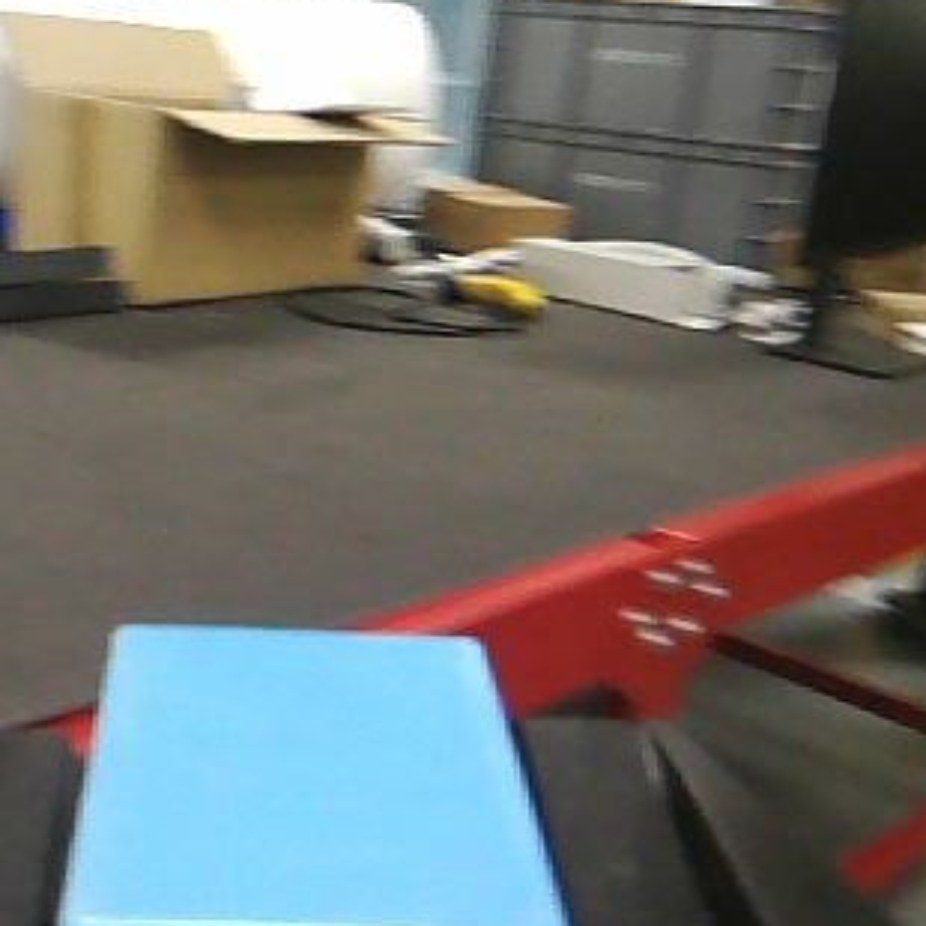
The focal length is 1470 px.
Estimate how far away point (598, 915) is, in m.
0.093
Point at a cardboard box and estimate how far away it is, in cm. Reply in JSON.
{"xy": [470, 213], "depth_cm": 232.5}
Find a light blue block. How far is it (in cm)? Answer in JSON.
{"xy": [303, 796], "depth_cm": 9.8}
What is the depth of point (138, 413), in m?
1.385
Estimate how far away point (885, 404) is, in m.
1.610
